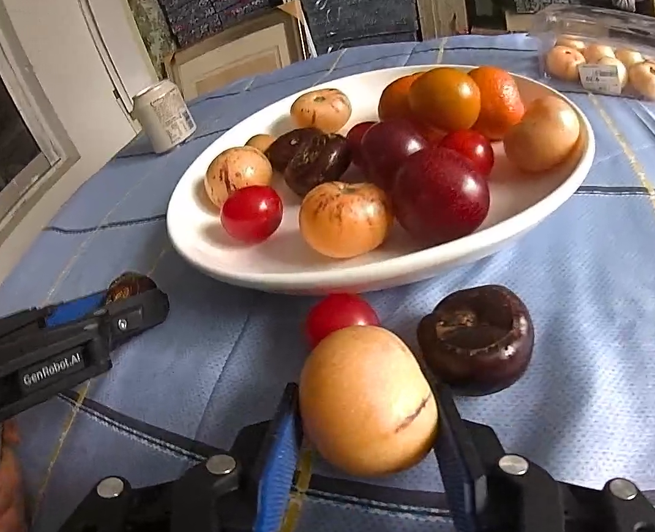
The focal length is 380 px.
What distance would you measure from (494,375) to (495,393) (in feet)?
0.045

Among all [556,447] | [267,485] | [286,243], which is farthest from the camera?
[286,243]

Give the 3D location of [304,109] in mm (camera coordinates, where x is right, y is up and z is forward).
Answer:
(-19, 119, 268)

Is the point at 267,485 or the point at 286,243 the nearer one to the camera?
the point at 267,485

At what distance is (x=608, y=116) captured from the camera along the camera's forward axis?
222 mm

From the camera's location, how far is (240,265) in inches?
7.32

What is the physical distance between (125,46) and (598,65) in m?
1.642

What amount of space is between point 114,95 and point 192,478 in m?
1.624

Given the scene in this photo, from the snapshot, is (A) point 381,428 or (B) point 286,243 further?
(B) point 286,243

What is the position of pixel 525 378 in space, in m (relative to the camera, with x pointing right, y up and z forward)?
(0.070, -0.039, 0.115)

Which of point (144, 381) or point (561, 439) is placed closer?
point (561, 439)

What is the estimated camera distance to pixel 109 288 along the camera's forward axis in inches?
8.10

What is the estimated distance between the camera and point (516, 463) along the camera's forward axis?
0.220 ft

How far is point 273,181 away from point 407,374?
18.3 cm

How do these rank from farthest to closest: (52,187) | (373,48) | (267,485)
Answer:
(52,187) → (373,48) → (267,485)

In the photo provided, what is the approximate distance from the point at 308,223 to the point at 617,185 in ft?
0.578

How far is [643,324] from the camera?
109 millimetres

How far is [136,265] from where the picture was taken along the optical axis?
260 mm

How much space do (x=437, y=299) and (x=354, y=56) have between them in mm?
470

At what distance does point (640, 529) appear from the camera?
0.128 ft

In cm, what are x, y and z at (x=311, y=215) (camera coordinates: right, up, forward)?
(-0.7, 2.2, 16.1)

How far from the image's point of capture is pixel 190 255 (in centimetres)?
16.5

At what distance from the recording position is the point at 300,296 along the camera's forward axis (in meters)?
0.178
